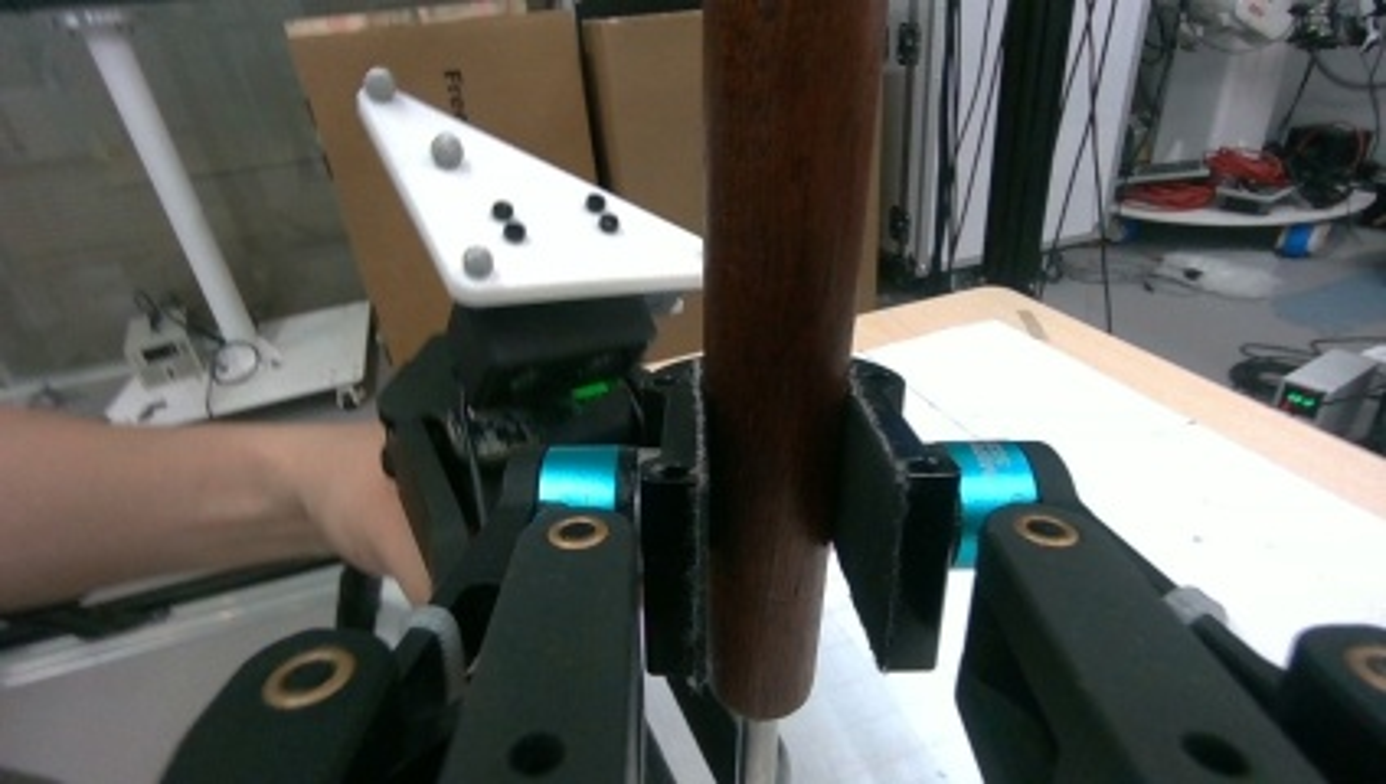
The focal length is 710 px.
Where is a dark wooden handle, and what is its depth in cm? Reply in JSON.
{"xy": [792, 53], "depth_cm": 7.2}
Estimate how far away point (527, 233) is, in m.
0.169
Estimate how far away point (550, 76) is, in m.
1.773
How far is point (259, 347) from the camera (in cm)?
232.4
